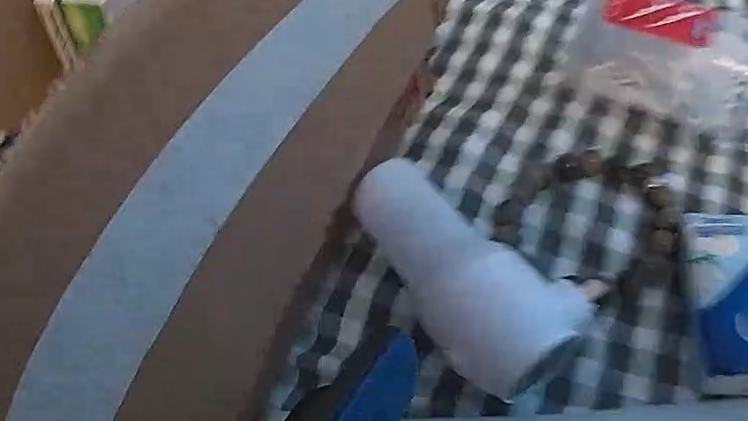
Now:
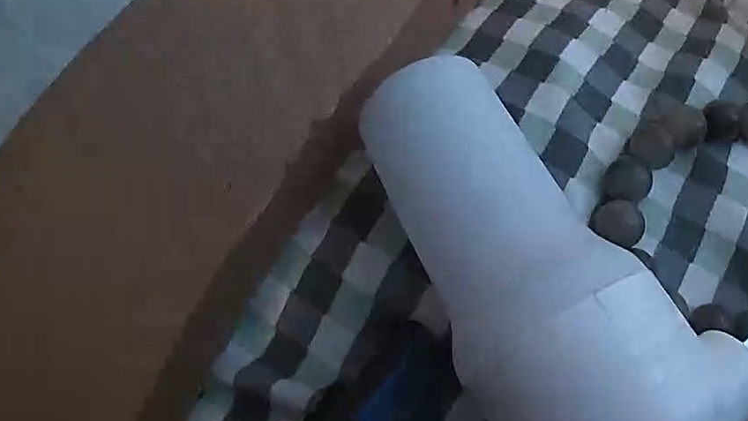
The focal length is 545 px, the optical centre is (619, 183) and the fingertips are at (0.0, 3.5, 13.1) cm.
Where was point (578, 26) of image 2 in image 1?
[472, 126]
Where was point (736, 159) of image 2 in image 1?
[581, 189]
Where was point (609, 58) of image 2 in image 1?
[494, 142]
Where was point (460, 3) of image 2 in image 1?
[399, 125]
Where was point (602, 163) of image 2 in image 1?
[493, 205]
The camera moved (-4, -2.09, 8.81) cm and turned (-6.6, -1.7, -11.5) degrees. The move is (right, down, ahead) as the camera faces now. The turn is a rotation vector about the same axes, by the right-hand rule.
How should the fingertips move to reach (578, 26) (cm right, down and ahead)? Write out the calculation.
Same point in image 1: (472, 126)
Lens distortion: small
Without the rotation = (472, 126) rotated by (6.6, 1.7, 11.5) degrees = (507, 35)
Parallax in x = 507 - 578 = -71 px
Pixels from centre = 507 - 619 = -112 px
Depth = (focal length * move right - pixels from centre * move ahead) / parallax = (545 * (-4) - (-112) * 8.81) / (-71) = (-2180 - (-986.72)) / (-71) = -1193.28 / (-71) = 16.8 cm
Right of the camera ~ -1.3 cm
Down from the camera ~ -5.0 cm
Offset = (right, down, depth) - fingertips = (-1.3, -5.0, 16.8) - (0.0, 3.5, 13.1) = (-1.3, -8.5, 3.7) cm
Between the fingers? no
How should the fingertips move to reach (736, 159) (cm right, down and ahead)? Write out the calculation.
Same point in image 1: (581, 189)
Lens distortion: small
Without the rotation = (581, 189) rotated by (6.6, 1.7, 11.5) degrees = (603, 120)
Parallax in x = 603 - 736 = -133 px
Pixels from centre = 603 - 619 = -16 px
Depth = (focal length * move right - pixels from centre * move ahead) / parallax = (545 * (-4) - (-16) * 8.81) / (-133) = (-2180 - (-140.96)) / (-133) = -2039.04 / (-133) = 15.3 cm
Right of the camera = (x - centre x) * depth / focal length = (736 - 619) * 15.3 / 545 = 3.3 cm
Down from the camera = (y - centre y) * depth / focal length = (159 - 183) * 15.3 / 545 = -0.7 cm
Offset = (right, down, depth) - fingertips = (3.3, -0.7, 15.3) - (0.0, 3.5, 13.1) = (3.3, -4.2, 2.2) cm
Between the fingers? no
